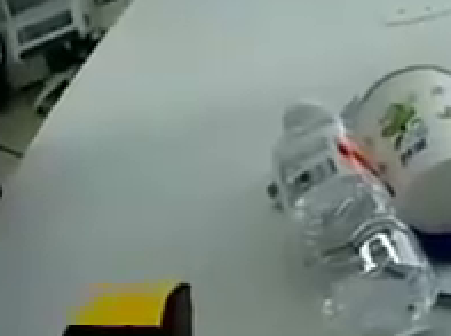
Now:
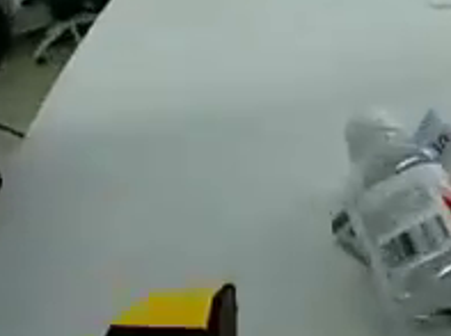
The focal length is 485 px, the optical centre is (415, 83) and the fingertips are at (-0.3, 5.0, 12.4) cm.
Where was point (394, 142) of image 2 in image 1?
[316, 117]
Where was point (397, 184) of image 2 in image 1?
[305, 140]
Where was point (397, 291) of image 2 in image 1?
[305, 230]
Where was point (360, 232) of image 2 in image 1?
[280, 185]
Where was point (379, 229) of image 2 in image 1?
[288, 174]
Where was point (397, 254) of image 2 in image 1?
[296, 188]
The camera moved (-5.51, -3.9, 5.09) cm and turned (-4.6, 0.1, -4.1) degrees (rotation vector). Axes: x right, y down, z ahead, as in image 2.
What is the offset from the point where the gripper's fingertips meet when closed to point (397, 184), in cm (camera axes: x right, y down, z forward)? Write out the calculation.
Match in image 1: (305, 140)
Lens distortion: small
Without the rotation = (305, 140) rotated by (4.6, -0.1, 4.1) degrees = (302, 93)
Parallax in x = 302 - 397 = -95 px
Pixels from centre = 302 - 415 = -113 px
Depth = (focal length · move right - pixels from centre · move ahead) / parallax = (485 · (-5.51) - (-113) · 5.09) / (-95) = (-2672.35 - (-575.17)) / (-95) = -2097.18 / (-95) = 22.1 cm
Right of the camera = (x - centre x) · depth / focal length = (397 - 415) · 22.1 / 485 = -0.8 cm
Down from the camera = (y - centre y) · depth / focal length = (184 - 83) · 22.1 / 485 = 4.6 cm
From the fingertips = (right, down, depth) - fingertips = (-0.8, 4.6, 22.1) - (-0.3, 5.0, 12.4) = (-0.5, -0.4, 9.7) cm
Between the fingers? no
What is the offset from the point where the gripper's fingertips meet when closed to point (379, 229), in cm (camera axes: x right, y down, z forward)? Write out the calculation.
Match in image 1: (288, 174)
Lens distortion: small
Without the rotation = (288, 174) rotated by (4.6, -0.1, 4.1) degrees = (284, 125)
Parallax in y = 125 - 229 = -104 px
Pixels from centre = 125 - 83 = 42 px
Depth = (focal length · move down - pixels from centre · move ahead) / parallax = (485 · (-3.9) - 42 · 5.09) / (-104) = (-1891.5 - 213.78) / (-104) = -2105.28 / (-104) = 20.2 cm
Right of the camera ≈ -1.5 cm
Down from the camera ≈ 6.3 cm
From the fingertips = (right, down, depth) - fingertips = (-1.5, 6.3, 20.2) - (-0.3, 5.0, 12.4) = (-1.2, 1.3, 7.8) cm
Between the fingers? no
